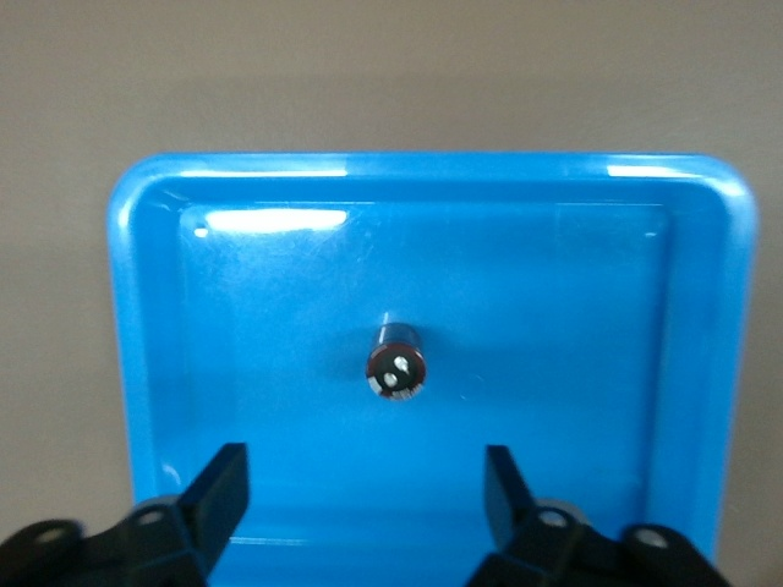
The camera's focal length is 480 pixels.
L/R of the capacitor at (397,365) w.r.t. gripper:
right
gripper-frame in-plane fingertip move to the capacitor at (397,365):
right 11 millimetres; up 24 millimetres
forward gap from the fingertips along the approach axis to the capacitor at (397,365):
67 millimetres
